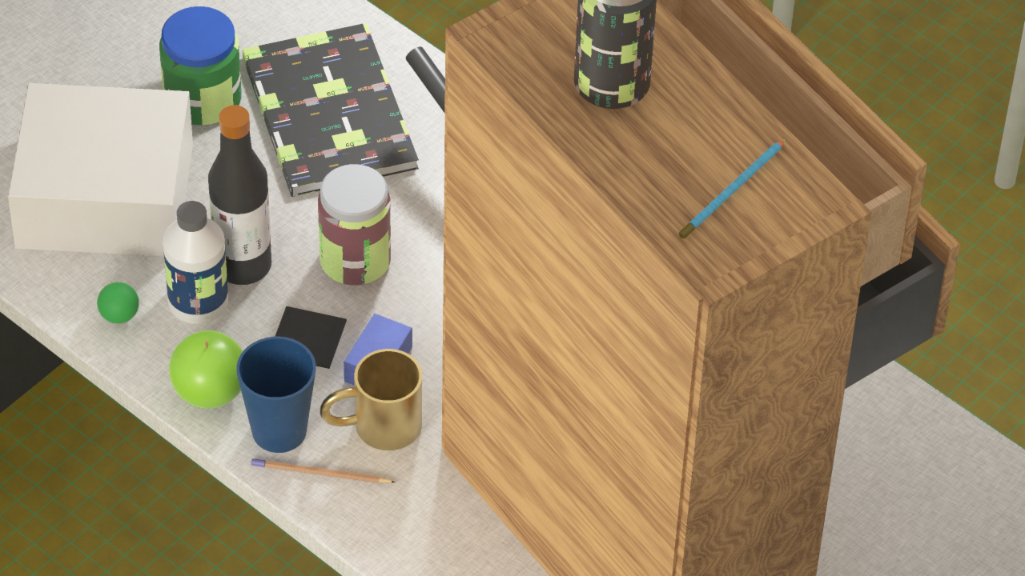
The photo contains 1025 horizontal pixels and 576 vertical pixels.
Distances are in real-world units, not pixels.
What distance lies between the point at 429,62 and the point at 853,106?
0.77 metres

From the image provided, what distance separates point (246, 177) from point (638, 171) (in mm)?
694

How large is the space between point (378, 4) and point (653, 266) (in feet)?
6.79

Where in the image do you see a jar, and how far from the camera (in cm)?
(354, 225), 372.0 cm

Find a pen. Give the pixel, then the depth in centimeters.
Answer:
(730,190), 307.2 centimeters

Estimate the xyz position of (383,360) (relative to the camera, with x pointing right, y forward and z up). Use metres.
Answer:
(-0.128, 3.658, -0.072)

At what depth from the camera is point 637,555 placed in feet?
11.06

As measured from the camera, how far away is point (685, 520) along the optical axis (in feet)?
10.66

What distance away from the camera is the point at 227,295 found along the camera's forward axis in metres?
3.77

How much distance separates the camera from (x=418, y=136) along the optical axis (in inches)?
154.62

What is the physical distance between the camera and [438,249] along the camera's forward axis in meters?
3.83

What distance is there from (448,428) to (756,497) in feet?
1.41

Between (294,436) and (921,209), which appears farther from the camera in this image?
(294,436)

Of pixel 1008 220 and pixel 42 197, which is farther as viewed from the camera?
pixel 1008 220

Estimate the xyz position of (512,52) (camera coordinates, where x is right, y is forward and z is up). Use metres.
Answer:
(0.000, 3.173, 0.204)

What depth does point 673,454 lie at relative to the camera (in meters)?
3.20

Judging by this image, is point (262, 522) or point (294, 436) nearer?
point (294, 436)

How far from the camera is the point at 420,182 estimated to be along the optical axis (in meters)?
3.89

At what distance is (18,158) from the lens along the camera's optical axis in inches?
148.95
